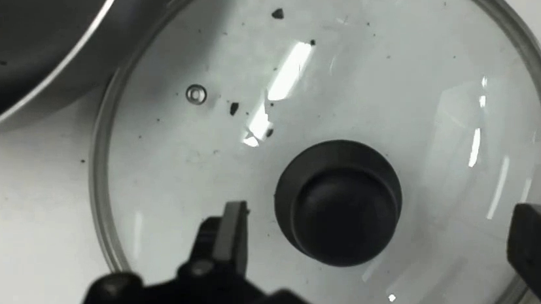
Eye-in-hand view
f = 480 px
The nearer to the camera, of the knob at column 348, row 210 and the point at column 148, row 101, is the knob at column 348, row 210.
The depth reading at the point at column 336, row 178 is 208 mm.
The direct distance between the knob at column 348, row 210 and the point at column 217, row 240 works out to 91 mm.
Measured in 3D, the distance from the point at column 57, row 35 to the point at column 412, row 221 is 217 mm.
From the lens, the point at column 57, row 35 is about 259 mm away.
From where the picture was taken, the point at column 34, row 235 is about 274 mm away.
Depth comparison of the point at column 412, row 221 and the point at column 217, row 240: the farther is the point at column 412, row 221.
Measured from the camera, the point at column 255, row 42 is 252 mm away.
